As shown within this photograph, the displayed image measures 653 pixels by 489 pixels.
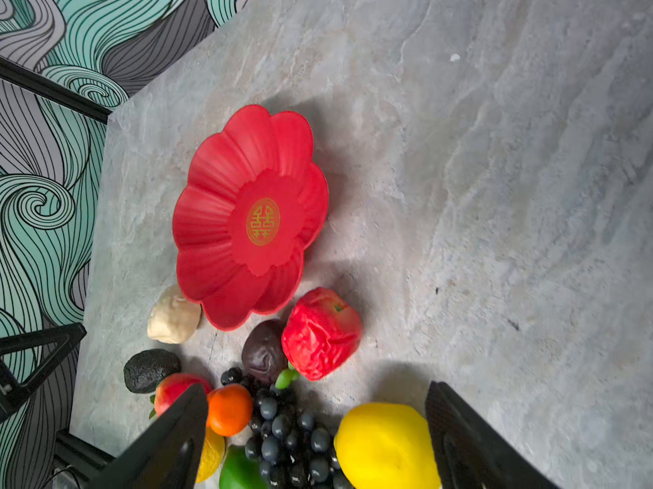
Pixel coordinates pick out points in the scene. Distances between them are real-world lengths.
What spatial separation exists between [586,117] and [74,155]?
96.1cm

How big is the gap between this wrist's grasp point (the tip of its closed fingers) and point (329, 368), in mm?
156

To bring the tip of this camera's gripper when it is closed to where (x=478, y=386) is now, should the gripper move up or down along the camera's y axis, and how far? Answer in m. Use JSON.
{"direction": "down", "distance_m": 0.057}

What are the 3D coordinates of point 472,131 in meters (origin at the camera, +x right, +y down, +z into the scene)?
(0.132, -0.096, 0.255)

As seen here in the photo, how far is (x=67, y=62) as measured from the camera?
1.901 feet

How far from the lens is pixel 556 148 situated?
223 millimetres

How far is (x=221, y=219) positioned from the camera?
0.400 metres

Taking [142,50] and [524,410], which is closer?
[524,410]

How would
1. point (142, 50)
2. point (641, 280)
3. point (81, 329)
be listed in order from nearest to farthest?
point (641, 280), point (81, 329), point (142, 50)

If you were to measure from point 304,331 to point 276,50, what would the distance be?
15.10 inches

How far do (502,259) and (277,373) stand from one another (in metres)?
0.224

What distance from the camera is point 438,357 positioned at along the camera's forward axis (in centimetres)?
24.5

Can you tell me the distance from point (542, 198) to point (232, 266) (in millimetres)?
345

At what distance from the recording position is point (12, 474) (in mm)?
530

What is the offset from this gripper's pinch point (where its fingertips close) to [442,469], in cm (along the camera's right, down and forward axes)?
(4.2, 1.8, -0.4)

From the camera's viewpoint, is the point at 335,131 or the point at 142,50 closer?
the point at 335,131

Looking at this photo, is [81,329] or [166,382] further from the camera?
[166,382]

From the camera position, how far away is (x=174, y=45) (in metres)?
0.552

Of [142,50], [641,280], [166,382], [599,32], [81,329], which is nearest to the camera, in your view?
[641,280]

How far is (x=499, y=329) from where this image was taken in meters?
0.225

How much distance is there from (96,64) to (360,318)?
2.531 feet

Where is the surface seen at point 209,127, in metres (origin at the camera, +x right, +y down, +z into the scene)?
(-0.203, -0.190, 0.464)

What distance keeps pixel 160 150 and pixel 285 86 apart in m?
0.317

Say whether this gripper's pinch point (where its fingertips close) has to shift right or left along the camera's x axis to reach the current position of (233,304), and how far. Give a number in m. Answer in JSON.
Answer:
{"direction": "left", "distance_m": 0.110}

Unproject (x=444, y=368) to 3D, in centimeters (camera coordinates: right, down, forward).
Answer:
(10.0, 10.0, 24.1)

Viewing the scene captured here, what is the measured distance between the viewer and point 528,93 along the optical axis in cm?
23.8

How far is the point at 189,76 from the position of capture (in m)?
0.520
